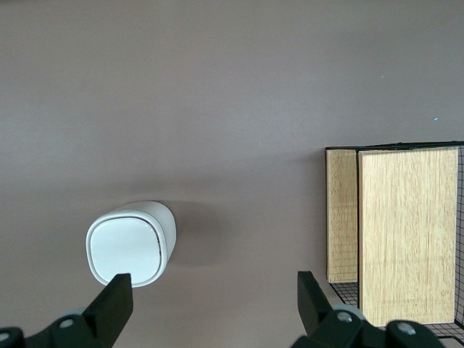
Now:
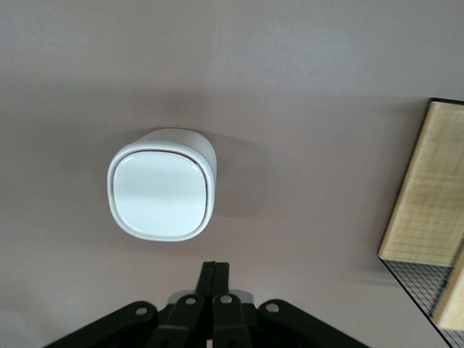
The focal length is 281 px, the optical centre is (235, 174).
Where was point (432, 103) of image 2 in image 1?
[327, 151]
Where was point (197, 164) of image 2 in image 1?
[149, 223]
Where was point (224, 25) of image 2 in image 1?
[165, 124]
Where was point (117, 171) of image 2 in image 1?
[92, 237]
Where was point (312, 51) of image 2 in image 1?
[230, 131]
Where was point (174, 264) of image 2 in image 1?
[154, 318]
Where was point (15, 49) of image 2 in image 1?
[21, 164]
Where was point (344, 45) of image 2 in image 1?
[251, 123]
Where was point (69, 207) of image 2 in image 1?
[62, 280]
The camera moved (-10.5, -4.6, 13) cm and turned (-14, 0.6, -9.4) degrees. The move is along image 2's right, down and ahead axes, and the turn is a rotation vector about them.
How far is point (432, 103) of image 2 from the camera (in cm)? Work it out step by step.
Same point in image 1: (327, 151)
Lens distortion: small
Corrected for the turn = (327, 151) rotated by (14, -0.6, 9.4) degrees = (336, 96)
Parallax in x = 336 - 432 = -96 px
Pixels from centre = 336 - 235 = 101 px
Depth = (focal length * move right - pixels from centre * move ahead) / parallax = (281 * (-10.5) - 101 * 13) / (-96) = (-2950.5 - 1313) / (-96) = -4263.5 / (-96) = 44.4 cm
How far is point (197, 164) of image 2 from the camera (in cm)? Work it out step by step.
Same point in image 1: (149, 223)
Lens distortion: small
Corrected for the turn = (149, 223) rotated by (14, -0.6, 9.4) degrees = (145, 139)
Parallax in x = 145 - 197 = -52 px
Pixels from centre = 145 - 235 = -90 px
Depth = (focal length * move right - pixels from centre * move ahead) / parallax = (281 * (-10.5) - (-90) * 13) / (-52) = (-2950.5 - (-1170)) / (-52) = -1780.5 / (-52) = 34.2 cm
